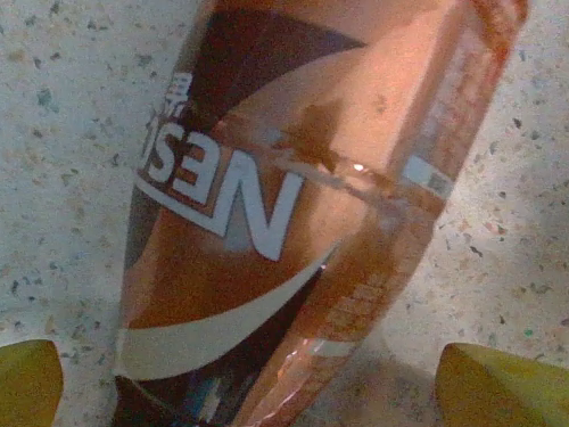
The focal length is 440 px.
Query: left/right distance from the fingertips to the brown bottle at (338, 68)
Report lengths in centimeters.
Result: right by 1.2
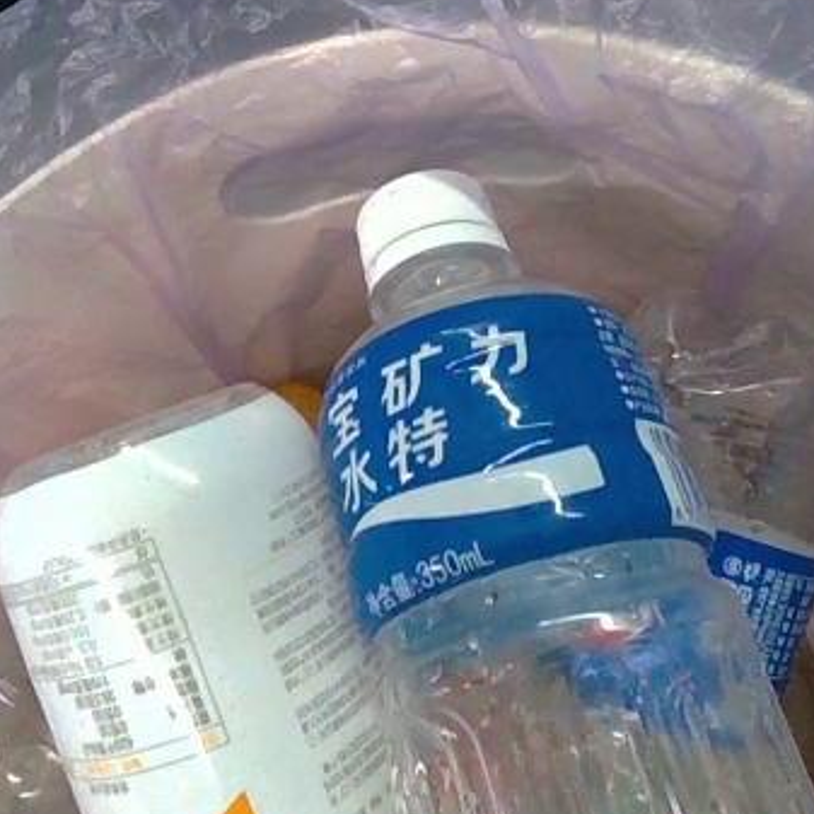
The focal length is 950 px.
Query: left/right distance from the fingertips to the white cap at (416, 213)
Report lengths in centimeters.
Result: right by 0.5
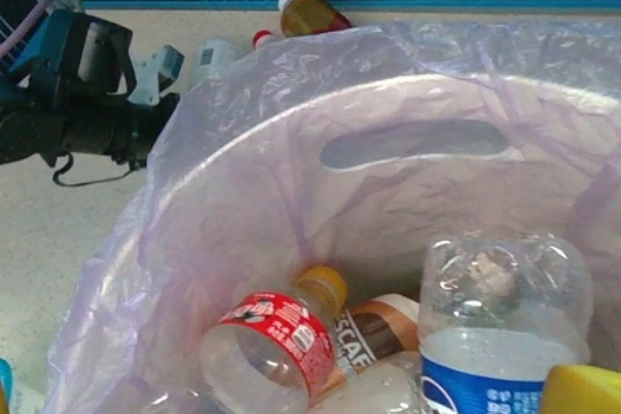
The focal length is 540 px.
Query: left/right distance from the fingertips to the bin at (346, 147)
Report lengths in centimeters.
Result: right by 3.8
